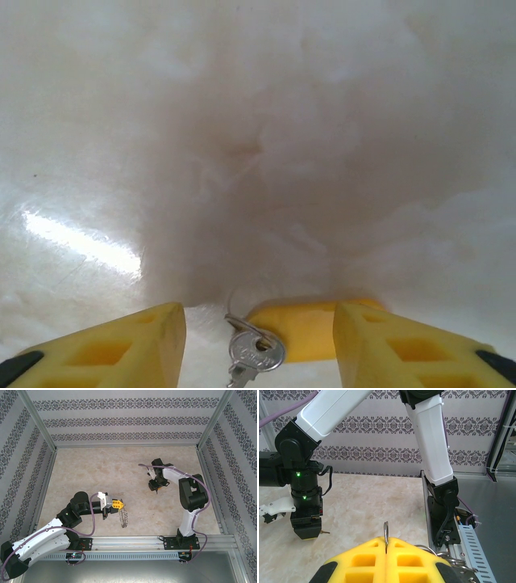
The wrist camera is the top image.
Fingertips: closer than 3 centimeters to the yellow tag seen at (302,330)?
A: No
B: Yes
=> B
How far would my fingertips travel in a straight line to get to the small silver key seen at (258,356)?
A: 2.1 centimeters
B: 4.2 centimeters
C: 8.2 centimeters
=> A
